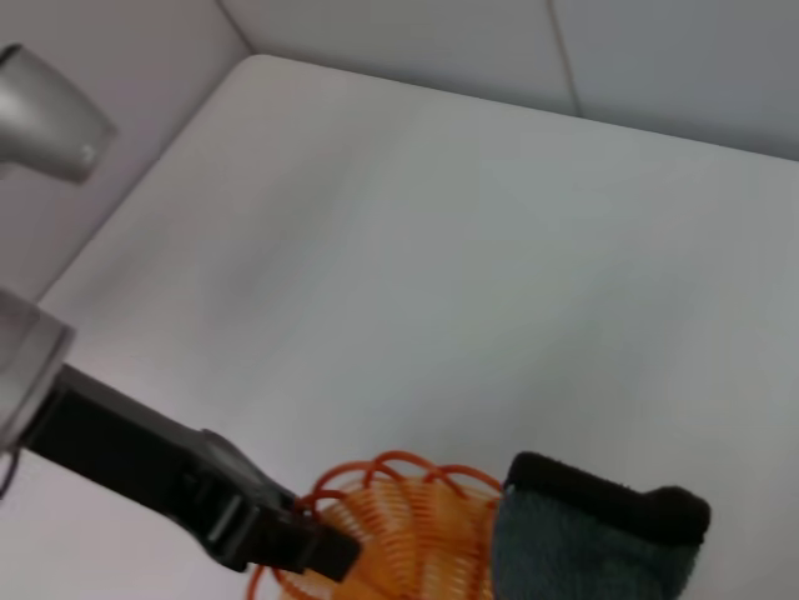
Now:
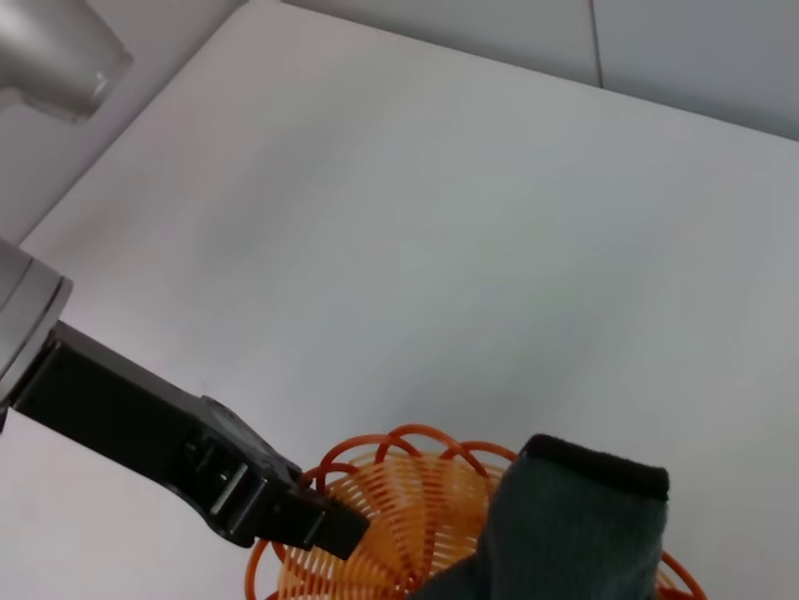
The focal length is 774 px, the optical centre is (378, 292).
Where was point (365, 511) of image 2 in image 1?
[358, 535]
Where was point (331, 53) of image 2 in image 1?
[323, 102]
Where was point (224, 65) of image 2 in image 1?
[223, 121]
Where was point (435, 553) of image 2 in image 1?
[426, 574]
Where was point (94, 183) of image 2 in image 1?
[106, 240]
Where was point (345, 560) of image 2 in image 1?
[340, 583]
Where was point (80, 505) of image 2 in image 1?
[104, 549]
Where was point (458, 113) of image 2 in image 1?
[446, 150]
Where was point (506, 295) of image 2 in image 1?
[499, 321]
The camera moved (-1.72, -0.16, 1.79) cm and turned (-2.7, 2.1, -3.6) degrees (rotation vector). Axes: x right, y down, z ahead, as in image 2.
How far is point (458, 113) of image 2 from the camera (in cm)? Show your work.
Same point in image 1: (446, 150)
Lens distortion: small
With the camera's turn undone = (446, 150) rotated by (2.7, -2.1, 3.6) degrees = (428, 116)
Disparity in x = 428 - 458 = -30 px
Pixels from centre = 428 - 378 = 50 px
Depth = (focal length * move right - pixels from centre * move ahead) / disparity = (774 * (-1.72) - 50 * 1.79) / (-30) = (-1331.28 - 89.5) / (-30) = -1420.78 / (-30) = 47.4 cm
